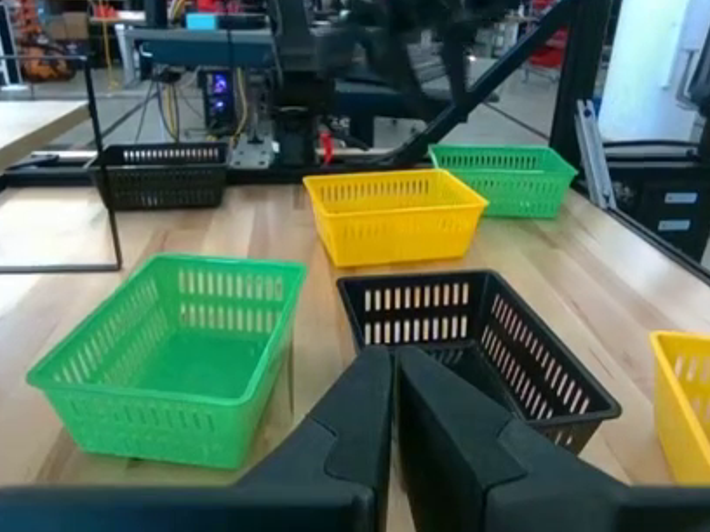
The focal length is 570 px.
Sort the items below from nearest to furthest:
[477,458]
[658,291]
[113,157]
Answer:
[477,458]
[658,291]
[113,157]

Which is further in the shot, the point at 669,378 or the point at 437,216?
the point at 437,216

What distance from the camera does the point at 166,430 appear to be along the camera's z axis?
31.9 centimetres

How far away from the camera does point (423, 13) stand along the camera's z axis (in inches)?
19.61

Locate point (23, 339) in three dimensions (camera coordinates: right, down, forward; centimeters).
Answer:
(-27.6, 6.2, 46.0)

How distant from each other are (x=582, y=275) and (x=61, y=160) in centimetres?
78.4

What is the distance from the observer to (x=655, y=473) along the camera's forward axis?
351 millimetres

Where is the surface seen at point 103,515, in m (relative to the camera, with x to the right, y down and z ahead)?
(-0.016, 0.015, 0.034)

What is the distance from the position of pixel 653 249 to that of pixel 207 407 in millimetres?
569

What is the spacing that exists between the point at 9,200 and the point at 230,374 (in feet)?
1.689

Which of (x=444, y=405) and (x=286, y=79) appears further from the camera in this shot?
(x=286, y=79)

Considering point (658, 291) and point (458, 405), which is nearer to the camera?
point (458, 405)

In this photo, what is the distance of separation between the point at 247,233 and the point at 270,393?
0.978 ft

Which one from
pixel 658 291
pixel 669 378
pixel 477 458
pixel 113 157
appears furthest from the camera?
pixel 113 157

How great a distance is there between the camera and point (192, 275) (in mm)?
460

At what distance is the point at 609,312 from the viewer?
536mm

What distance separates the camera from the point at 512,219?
73.8 cm

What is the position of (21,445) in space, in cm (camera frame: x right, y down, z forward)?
(-21.6, 11.7, 35.6)

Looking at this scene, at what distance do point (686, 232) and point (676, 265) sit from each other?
0.422m

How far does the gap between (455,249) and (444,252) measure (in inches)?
0.48

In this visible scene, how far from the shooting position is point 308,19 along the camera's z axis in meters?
0.666

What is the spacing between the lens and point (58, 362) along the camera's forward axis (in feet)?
1.070

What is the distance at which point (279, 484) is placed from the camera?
0.055 m
